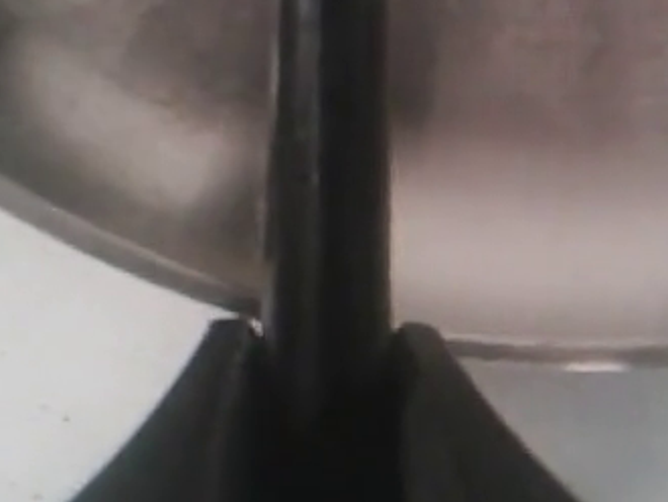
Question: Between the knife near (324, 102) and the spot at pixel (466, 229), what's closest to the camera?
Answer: the knife near (324, 102)

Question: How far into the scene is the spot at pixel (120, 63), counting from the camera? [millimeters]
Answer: 125 mm

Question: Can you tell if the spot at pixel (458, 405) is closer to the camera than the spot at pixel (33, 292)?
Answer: yes

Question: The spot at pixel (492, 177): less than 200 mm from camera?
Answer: yes

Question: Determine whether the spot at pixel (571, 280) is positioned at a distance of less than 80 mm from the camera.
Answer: no

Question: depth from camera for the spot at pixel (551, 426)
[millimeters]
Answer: 153 mm

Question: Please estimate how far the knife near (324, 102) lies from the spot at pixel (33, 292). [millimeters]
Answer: 65 mm

